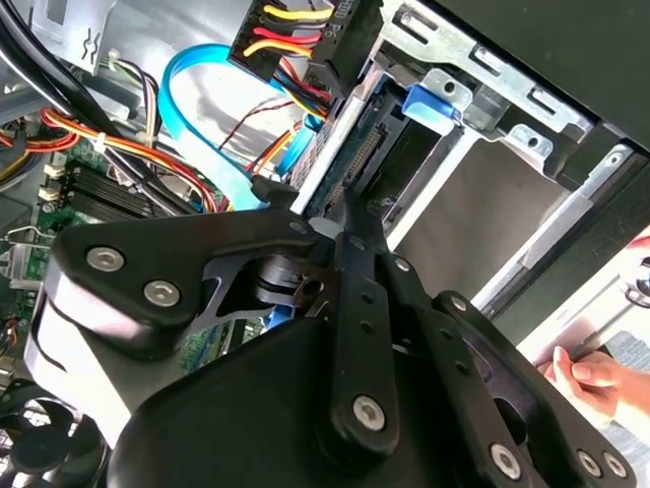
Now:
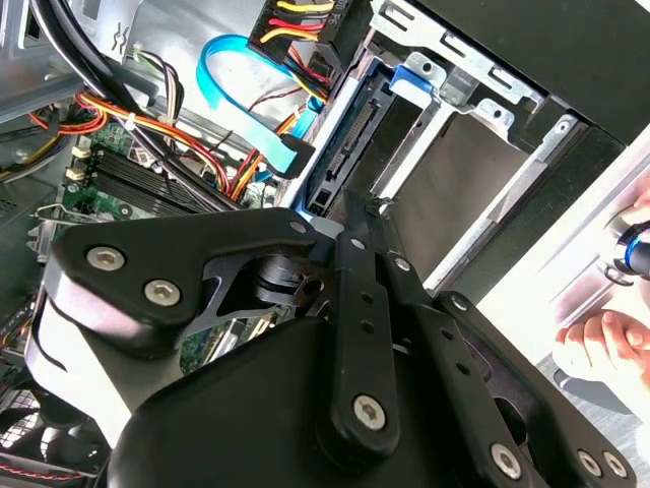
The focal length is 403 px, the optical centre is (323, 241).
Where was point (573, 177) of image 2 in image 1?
[625, 219]
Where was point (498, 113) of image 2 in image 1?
[533, 141]
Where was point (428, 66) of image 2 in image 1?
[450, 86]
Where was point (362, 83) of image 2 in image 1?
[367, 102]
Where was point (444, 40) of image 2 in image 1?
[473, 55]
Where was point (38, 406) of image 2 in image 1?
[9, 445]
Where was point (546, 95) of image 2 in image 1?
[597, 121]
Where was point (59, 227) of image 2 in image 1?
[35, 250]
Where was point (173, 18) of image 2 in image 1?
[154, 22]
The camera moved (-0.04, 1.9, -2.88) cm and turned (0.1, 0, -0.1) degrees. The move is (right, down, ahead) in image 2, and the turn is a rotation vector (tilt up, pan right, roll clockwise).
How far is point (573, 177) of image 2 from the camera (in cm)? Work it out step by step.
Same point in image 1: (625, 219)
Lens distortion: small
Without the rotation = (625, 219) rotated by (-0.1, 0, 0.1) degrees = (625, 220)
Shift in x = 625 - 573 = 52 px
Pixels from centre = 625 - 323 = 302 px
Depth = (focal length * move right - pixels from centre * move ahead) / shift = (403 * (-0.04) - 302 * (-2.88)) / 52 = (-16.12 - (-869.76)) / 52 = 853.64 / 52 = 16.4 cm
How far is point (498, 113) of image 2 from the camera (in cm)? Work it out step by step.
Same point in image 1: (533, 141)
Lens distortion: small
Without the rotation = (533, 141) rotated by (-0.1, 0, 0.1) degrees = (533, 142)
Shift in x = 533 - 498 = 35 px
Pixels from centre = 533 - 323 = 210 px
Depth = (focal length * move right - pixels from centre * move ahead) / shift = (403 * (-0.04) - 210 * (-2.88)) / 35 = (-16.12 - (-604.8)) / 35 = 588.68 / 35 = 16.8 cm
